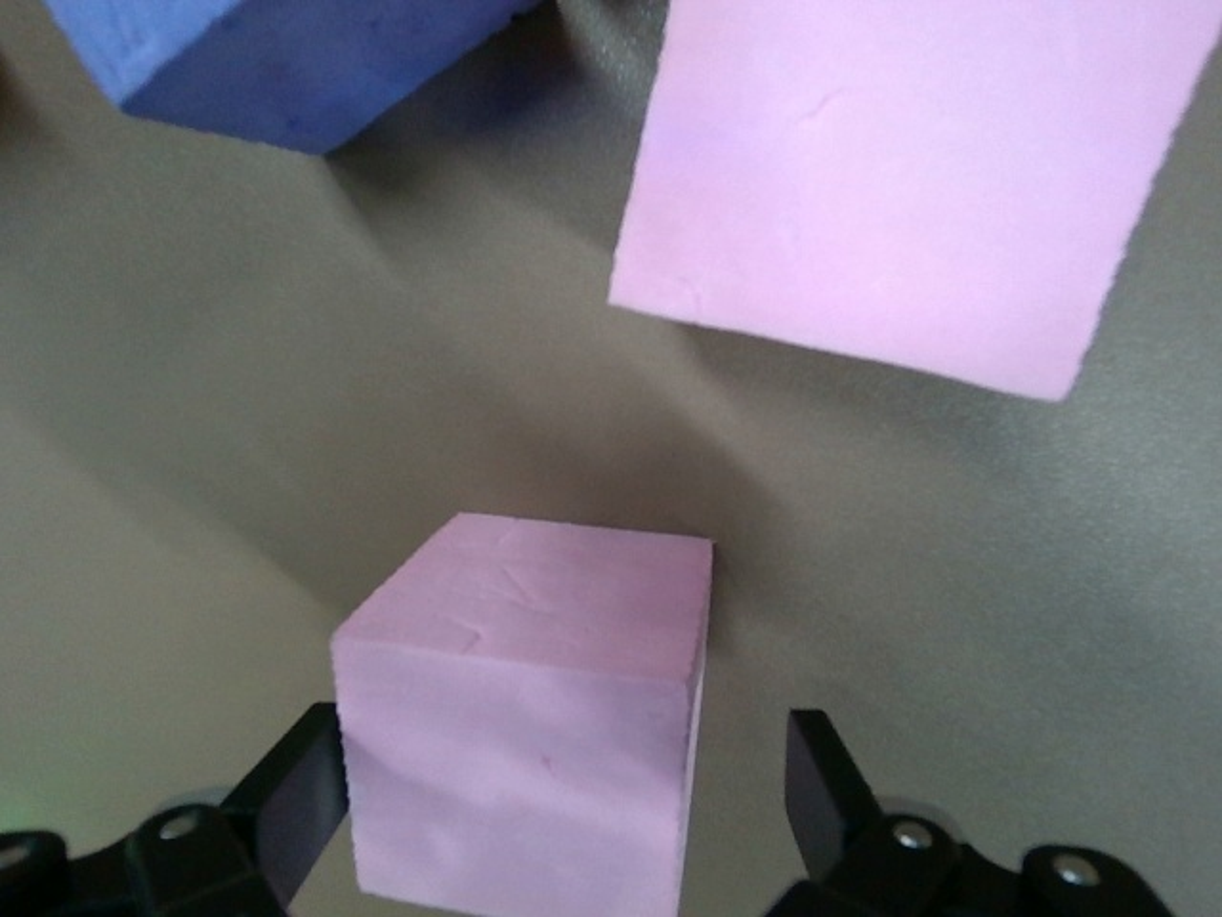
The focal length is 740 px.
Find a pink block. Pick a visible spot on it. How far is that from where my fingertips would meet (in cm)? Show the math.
Where the fingertips would meet: pixel (570, 746), depth ≈ 16.4 cm
Pink block: pixel (520, 673), depth ≈ 12.5 cm
Ahead = object depth - fingertip depth = 12.5 - 16.4 = -3.9 cm
Right of the fingertips ≈ -0.6 cm
Down from the fingertips ≈ -2.7 cm
Straight-line distance = √(ahead² + right² + down²) = √((-3.9)² + (-0.6)² + (-2.7)²) = 4.8 cm
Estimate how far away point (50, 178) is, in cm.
17.6
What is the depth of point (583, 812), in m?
0.131
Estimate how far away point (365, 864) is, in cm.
14.4
